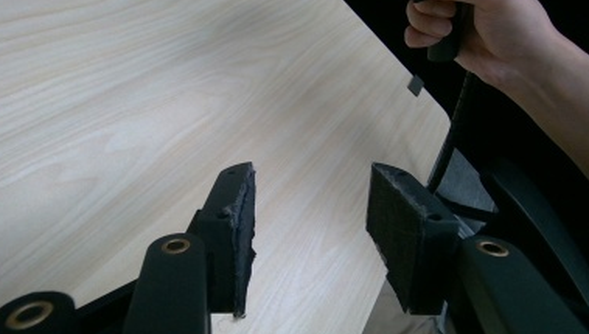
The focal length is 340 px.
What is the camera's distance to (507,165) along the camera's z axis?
0.470 metres

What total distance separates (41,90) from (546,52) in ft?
1.231

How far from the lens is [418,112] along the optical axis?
49.0 centimetres

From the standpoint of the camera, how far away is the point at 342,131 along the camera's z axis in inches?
15.25

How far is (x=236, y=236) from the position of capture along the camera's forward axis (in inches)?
2.91

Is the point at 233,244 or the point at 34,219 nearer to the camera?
the point at 233,244

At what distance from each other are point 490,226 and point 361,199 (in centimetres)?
26.5

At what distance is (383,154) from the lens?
407mm

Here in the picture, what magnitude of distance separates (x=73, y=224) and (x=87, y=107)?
9.0 cm

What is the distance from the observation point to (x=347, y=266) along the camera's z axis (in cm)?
30.9

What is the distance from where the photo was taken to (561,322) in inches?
2.03

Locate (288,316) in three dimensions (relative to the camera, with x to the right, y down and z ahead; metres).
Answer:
(-0.005, 0.116, 0.260)

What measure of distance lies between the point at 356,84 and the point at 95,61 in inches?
11.73

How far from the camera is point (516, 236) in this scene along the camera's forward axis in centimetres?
44.9

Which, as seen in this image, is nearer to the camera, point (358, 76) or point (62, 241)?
point (62, 241)

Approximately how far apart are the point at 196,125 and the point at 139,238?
4.25 inches

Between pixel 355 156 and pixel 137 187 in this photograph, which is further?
pixel 355 156

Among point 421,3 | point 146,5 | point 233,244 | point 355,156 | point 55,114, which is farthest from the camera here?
point 355,156

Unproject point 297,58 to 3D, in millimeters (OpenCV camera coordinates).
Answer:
(3, -129, 401)

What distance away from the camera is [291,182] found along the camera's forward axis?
12.48 inches

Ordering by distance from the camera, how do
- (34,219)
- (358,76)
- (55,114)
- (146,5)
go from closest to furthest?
(34,219), (55,114), (146,5), (358,76)

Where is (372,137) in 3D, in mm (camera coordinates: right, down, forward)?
(93, -35, 410)

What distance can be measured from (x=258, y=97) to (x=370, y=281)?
0.210m
